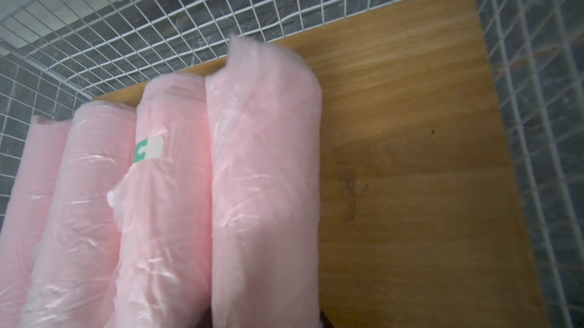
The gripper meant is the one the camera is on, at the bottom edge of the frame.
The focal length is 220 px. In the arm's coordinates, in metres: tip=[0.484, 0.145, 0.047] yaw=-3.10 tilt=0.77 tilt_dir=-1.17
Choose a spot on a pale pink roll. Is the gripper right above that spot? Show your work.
Pale pink roll: at (264, 93)
Going straight down, the gripper lands at: (268, 316)
Error right in the picture ≈ 0.008 m
Error up in the picture ≈ 0.080 m
Picture right, in the arm's axes = (cos(yaw), sin(yaw)) = (cos(-3.10), sin(-3.10)) = (-0.999, -0.042)
Picture up, in the arm's axes = (-sin(yaw), cos(yaw)) = (0.042, -0.999)
Move = error right × picture right + error up × picture up = 0.008 × (-0.999, -0.042) + 0.080 × (0.042, -0.999) = (-0.005, -0.080) m
New position = tip + move = (0.484, 0.145) + (-0.005, -0.080) = (0.479, 0.065) m
Distance to move = √((-0.005)² + (-0.080)²) = 0.080 m
Lined up (within 0.02 m)? 0.080 ≥ 0.02, so no
